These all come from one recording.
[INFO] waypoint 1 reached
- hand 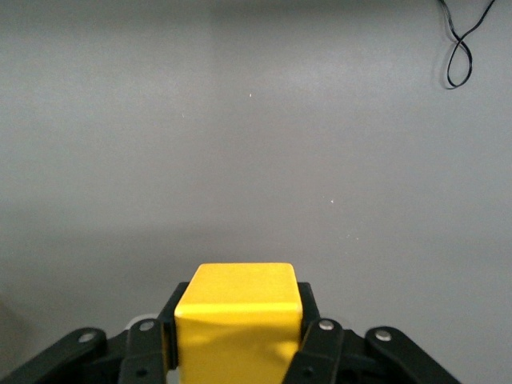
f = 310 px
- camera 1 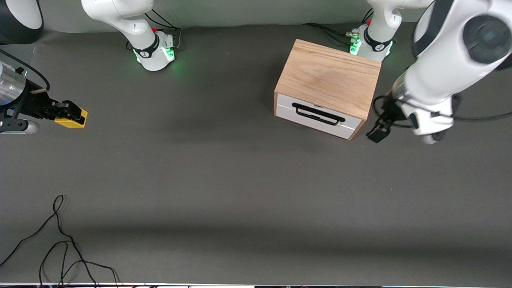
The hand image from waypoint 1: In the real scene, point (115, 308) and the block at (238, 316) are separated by 60 centimeters, point to point.
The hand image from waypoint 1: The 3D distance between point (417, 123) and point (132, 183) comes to 51 centimeters.
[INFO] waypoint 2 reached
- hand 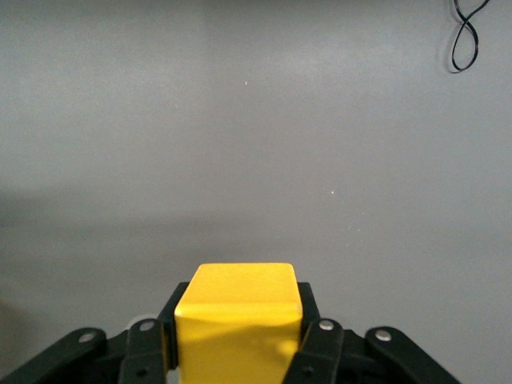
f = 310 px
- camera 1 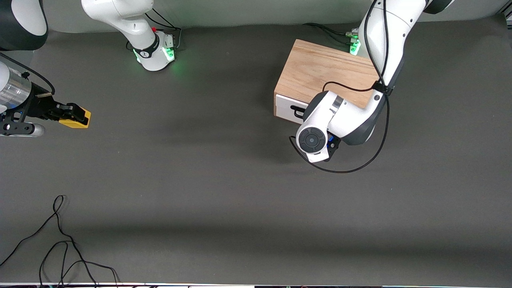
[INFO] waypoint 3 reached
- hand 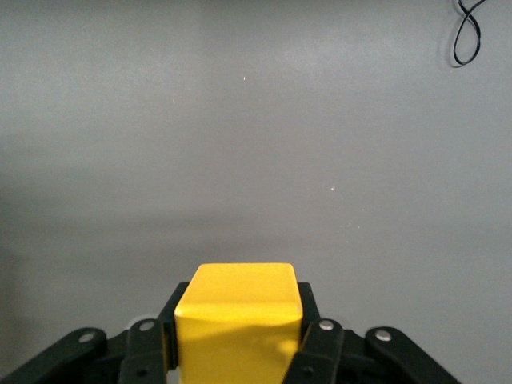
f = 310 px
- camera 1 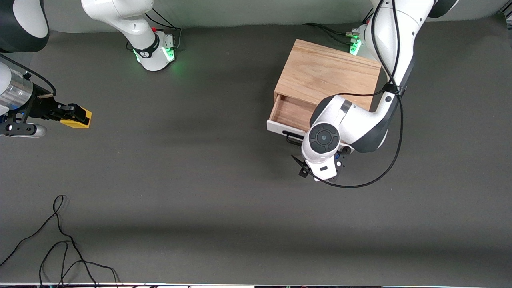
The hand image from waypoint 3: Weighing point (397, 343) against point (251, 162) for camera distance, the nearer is point (397, 343).
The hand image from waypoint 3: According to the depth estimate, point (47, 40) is 49 centimeters from the camera.
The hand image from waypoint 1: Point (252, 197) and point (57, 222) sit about 37 centimeters from each other.
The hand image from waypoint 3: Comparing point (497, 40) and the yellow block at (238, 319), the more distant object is point (497, 40).
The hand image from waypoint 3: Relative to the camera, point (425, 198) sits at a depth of 53 centimeters.
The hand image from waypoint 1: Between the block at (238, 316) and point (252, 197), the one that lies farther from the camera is point (252, 197).
